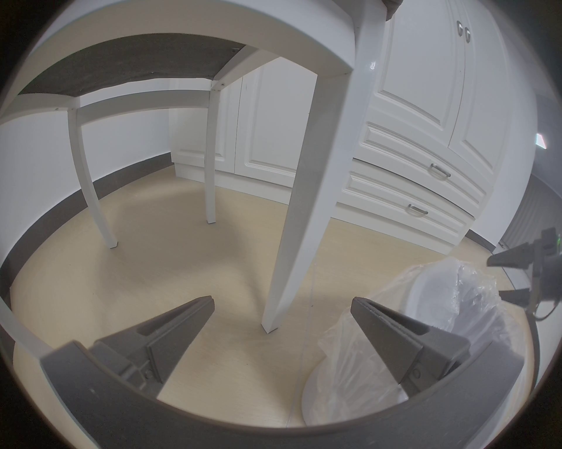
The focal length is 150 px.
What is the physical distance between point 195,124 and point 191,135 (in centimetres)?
5.4

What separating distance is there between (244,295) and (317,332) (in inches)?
6.72

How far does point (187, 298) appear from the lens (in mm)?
271

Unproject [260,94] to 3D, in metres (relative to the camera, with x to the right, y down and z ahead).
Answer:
(-0.072, -0.463, 0.429)

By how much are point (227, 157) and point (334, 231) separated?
1.759 ft

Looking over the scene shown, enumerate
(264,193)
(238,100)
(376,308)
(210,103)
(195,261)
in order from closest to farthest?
1. (376,308)
2. (210,103)
3. (195,261)
4. (238,100)
5. (264,193)

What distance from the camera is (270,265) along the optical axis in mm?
386

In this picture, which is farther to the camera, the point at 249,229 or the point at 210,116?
the point at 249,229

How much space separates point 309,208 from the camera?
97 millimetres

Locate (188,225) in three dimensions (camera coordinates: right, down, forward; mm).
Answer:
(-299, 2, 448)

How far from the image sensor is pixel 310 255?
0.128 metres

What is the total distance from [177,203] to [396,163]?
844mm

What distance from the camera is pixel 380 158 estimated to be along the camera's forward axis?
444 mm

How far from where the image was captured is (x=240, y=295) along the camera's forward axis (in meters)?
0.305

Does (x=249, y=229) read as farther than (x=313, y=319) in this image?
Yes

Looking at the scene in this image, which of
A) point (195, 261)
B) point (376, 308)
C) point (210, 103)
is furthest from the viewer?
point (195, 261)

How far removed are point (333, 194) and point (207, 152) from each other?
1.210 ft

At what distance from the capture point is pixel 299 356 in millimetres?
220

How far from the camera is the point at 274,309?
0.608 ft

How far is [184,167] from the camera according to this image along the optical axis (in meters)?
0.687

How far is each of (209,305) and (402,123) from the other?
653 millimetres

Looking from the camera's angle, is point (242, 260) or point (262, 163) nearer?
point (242, 260)

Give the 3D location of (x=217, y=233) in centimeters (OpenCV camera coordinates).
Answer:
(-19.6, 2.5, 44.7)
